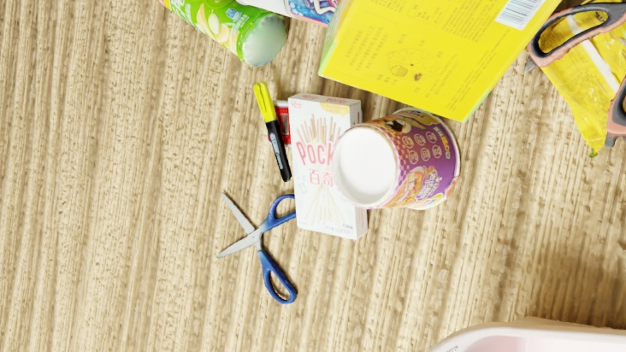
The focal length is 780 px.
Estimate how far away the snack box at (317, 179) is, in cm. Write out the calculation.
Edges: (325, 95), (331, 235)
Actual size parallel to the image plane ≈ 15.6 cm
Apparent size = √((331 - 325)² + (235 - 95)²) = 140 px
Depth = focal length · actual size / apparent size = 780 · 15.6 / 140 = 86.9 cm
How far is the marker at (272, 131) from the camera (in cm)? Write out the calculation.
Edges: (258, 82), (289, 179)
Actual size parallel to the image plane ≈ 12.1 cm
Apparent size = √((289 - 258)² + (179 - 82)²) = 102 px
Depth = focal length · actual size / apparent size = 780 · 12.1 / 102 = 92.5 cm
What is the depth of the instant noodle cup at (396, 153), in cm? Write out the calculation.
Edges: (331, 159), (460, 158)
Actual size parallel to the image plane ≈ 13.3 cm
Apparent size = √((460 - 331)² + (159 - 158)²) = 129 px
Depth = focal length · actual size / apparent size = 780 · 13.3 / 129 = 80.4 cm
